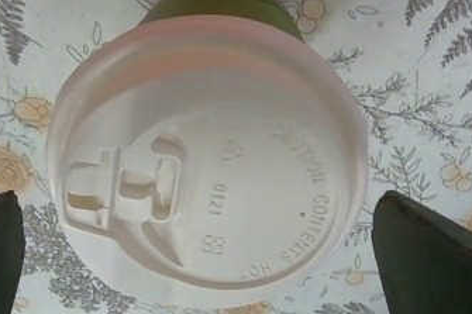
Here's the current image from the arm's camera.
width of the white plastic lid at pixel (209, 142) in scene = 8 cm.
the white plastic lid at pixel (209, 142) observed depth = 15 cm.
